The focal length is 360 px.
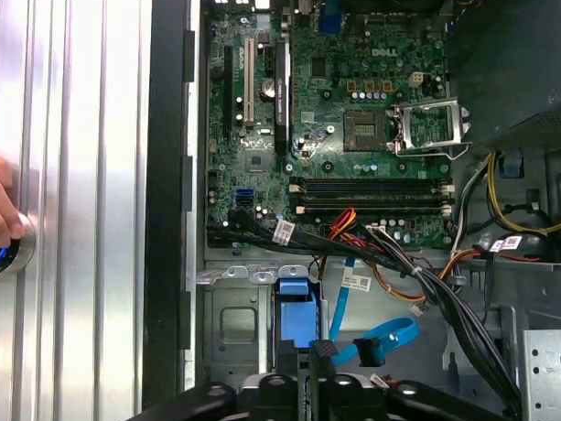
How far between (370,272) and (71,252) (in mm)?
306

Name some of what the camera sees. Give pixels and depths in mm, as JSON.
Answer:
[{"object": "motherboard", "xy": [356, 113], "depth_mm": 367}]

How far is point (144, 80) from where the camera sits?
0.388 metres

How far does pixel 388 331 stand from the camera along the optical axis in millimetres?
245

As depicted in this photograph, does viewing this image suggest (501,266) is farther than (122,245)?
No

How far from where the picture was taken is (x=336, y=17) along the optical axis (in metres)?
0.358

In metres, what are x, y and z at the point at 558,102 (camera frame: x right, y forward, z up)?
(0.183, 0.238, 0.071)

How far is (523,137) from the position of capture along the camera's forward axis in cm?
30.9

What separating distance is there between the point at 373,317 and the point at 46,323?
0.331 meters

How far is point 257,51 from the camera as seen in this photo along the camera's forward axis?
1.210ft

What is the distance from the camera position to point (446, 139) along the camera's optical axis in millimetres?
365

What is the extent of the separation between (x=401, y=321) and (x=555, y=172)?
26.4cm

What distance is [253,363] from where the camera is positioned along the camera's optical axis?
0.354 meters

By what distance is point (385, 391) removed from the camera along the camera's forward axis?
0.358ft

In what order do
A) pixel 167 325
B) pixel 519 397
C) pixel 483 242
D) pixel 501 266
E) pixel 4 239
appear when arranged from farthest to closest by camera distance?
pixel 483 242
pixel 4 239
pixel 501 266
pixel 519 397
pixel 167 325

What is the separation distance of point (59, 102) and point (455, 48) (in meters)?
0.416

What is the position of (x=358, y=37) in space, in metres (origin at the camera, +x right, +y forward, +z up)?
(0.080, 0.377, 0.178)

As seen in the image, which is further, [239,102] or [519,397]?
[239,102]
